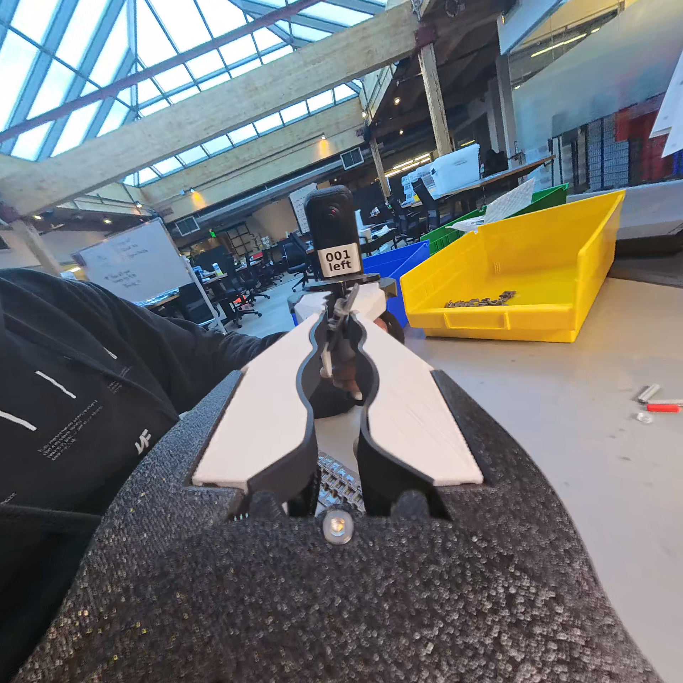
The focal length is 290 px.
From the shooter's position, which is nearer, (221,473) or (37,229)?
(221,473)

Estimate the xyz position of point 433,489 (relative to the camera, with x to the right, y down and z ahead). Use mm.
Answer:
(20, 32, 62)

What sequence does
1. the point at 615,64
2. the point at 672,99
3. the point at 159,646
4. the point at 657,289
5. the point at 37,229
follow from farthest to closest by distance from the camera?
the point at 37,229 > the point at 615,64 > the point at 657,289 > the point at 672,99 > the point at 159,646

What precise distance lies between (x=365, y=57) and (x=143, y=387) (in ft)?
18.31

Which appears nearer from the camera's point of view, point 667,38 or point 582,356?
point 582,356

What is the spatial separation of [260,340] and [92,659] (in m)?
0.39

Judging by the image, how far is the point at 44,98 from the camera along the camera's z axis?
4.08 m

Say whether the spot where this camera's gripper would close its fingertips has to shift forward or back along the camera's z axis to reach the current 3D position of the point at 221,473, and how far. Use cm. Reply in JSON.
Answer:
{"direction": "back", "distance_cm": 8.8}

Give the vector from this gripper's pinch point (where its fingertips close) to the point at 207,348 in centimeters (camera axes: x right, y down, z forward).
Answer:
(-20.2, 2.5, 27.9)

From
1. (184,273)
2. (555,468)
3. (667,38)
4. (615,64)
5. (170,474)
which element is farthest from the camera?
(615,64)

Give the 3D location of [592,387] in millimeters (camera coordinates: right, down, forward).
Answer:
(221, 41, 252)

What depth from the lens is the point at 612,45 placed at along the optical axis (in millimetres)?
3292

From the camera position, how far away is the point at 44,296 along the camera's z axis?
29.4 cm

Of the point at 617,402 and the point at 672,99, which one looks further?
the point at 672,99

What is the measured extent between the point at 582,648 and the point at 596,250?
1.247 ft

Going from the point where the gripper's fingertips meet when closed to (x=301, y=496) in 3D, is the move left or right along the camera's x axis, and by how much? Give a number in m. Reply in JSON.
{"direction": "left", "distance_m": 0.035}

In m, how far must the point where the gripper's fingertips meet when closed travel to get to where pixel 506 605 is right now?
0.12

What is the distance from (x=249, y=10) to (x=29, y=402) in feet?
21.26

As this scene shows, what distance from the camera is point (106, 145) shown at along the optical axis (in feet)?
13.46

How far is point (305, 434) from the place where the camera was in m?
0.07

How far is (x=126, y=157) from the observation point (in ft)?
13.70

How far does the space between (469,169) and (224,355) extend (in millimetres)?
4200

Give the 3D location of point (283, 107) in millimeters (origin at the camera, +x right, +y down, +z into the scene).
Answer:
(-852, -3454, 4225)

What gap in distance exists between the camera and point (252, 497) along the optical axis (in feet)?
0.20

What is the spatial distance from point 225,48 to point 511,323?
6.87 metres

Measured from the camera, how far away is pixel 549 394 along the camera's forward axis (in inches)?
10.31

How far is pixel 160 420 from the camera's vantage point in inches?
12.59
